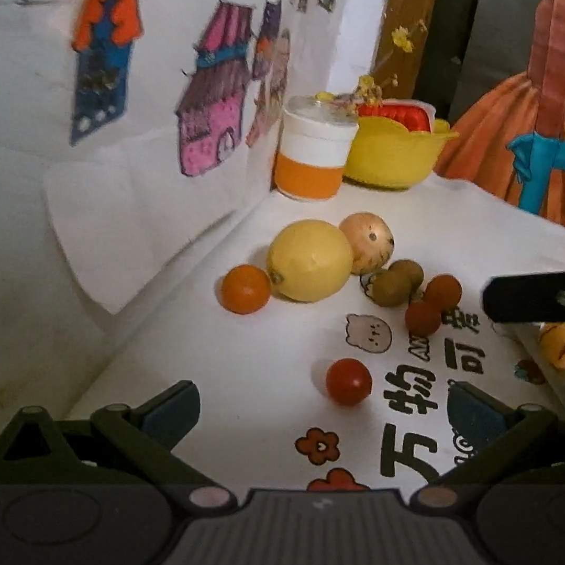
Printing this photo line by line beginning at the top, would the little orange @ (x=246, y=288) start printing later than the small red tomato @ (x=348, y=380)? No
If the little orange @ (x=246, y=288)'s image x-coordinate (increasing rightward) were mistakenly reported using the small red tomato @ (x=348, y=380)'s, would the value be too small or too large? Too large
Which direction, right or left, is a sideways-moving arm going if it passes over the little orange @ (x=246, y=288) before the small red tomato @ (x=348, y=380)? Right
